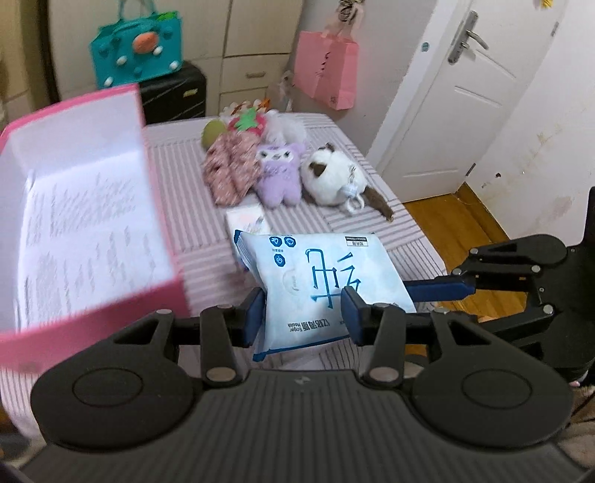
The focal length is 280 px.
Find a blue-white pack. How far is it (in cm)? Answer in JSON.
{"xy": [302, 272], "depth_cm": 16.1}
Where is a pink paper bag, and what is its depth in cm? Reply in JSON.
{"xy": [325, 69], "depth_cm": 88.9}
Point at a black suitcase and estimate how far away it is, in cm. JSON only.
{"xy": [176, 96], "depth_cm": 77.6}
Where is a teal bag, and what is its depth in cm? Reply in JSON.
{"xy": [139, 49], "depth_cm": 57.4}
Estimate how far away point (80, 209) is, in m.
0.258
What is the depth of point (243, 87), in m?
1.149
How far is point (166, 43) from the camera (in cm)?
63.1
